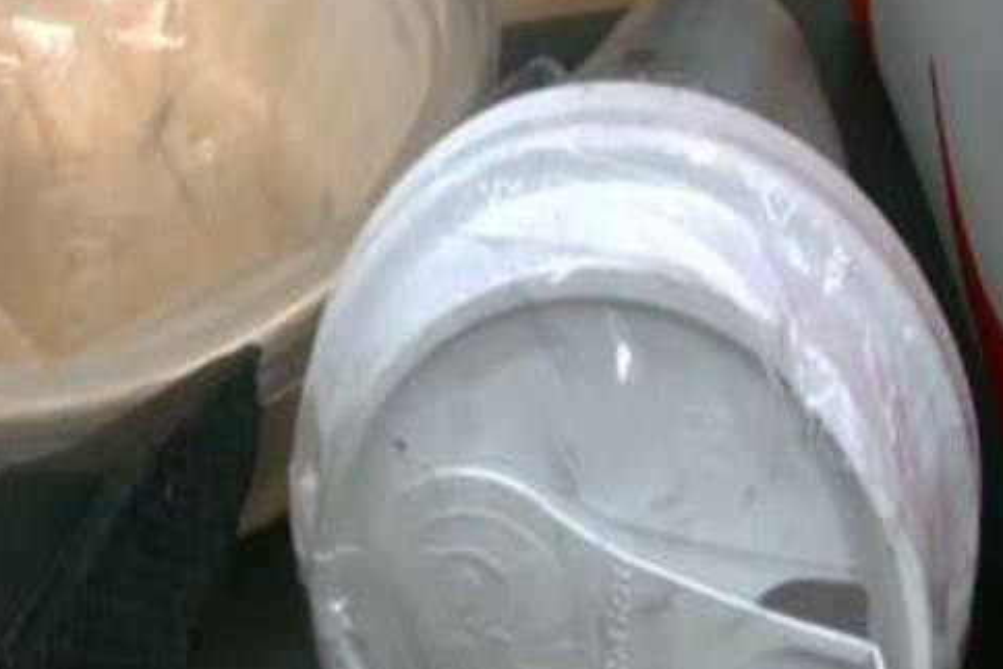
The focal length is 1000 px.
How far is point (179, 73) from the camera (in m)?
0.28
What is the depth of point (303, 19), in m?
0.27
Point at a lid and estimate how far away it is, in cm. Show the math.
Location: (626, 504)
Opposite edges: (293, 499), (977, 499)
Apparent span = 977 − 293 = 684 px
Actual span ≈ 8.0 cm
Depth = focal length × actual span / apparent span = 1000 × 8.0 / 684 = 11.7 cm
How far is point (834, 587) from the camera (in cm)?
10.9
